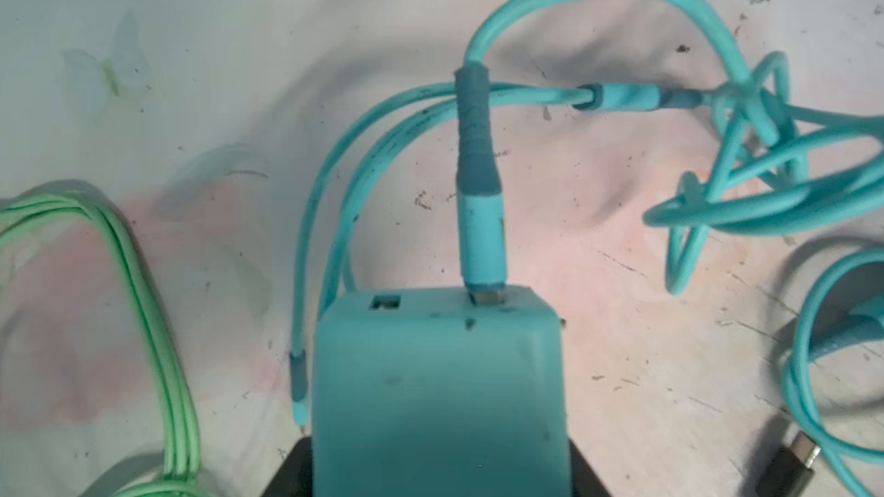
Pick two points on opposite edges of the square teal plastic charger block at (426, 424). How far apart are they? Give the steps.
True span ≈ 3.9 cm
Edges: (312, 426), (565, 422)
Span in pixels = sqrt((565 - 312)^2 + (426 - 422)^2) = 253 px
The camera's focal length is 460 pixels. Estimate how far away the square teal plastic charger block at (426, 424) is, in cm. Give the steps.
Distance = focal length * true span / span in pixels = 460 * 3.9 / 253 = 7.1 cm
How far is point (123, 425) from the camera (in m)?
0.196
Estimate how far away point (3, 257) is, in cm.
21.1
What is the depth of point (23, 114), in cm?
21.0
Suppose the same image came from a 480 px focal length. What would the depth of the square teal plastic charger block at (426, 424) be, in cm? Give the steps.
Distance = focal length * true span / span in pixels = 480 * 3.9 / 253 = 7.4 cm
